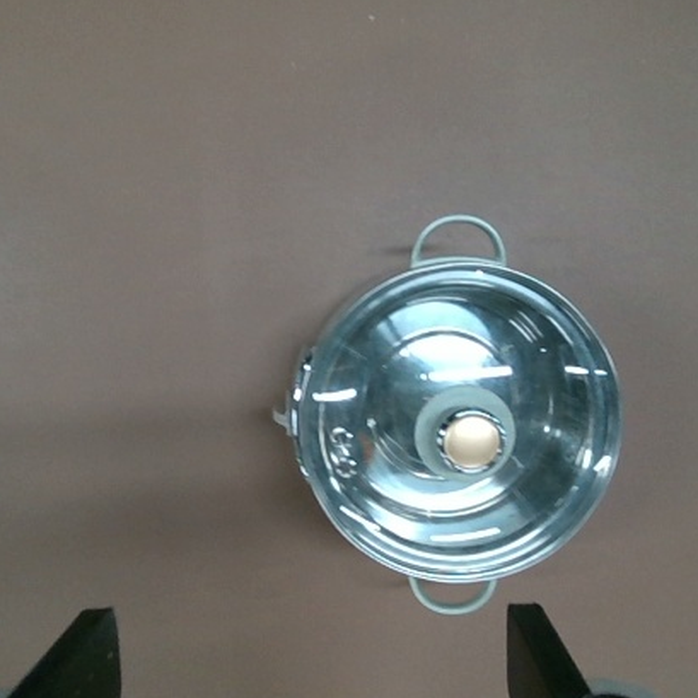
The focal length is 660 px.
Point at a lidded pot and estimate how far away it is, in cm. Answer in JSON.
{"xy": [454, 434], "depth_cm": 44.3}
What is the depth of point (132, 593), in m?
0.65
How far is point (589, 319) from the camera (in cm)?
61.8
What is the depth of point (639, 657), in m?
0.66
